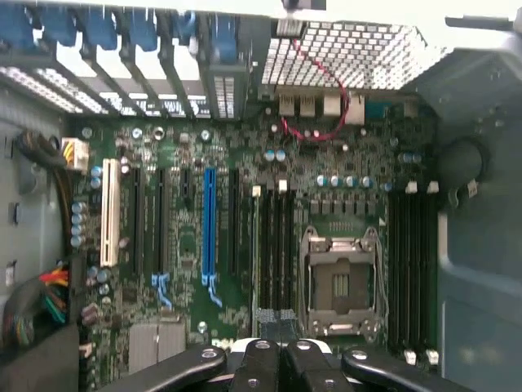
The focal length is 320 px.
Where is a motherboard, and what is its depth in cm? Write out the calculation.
Position in the image: (222, 233)
Edge pixels: (85, 254), (388, 240)
Size in the image = √((388 − 85)² + (254 − 240)²) = 303 px
Real size ≈ 26.4 cm
Depth = focal length × real size ÷ size in the image = 320 × 26.4 ÷ 303 = 27.9 cm
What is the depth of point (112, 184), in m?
0.260
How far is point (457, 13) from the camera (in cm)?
15.8
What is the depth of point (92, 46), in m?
0.166
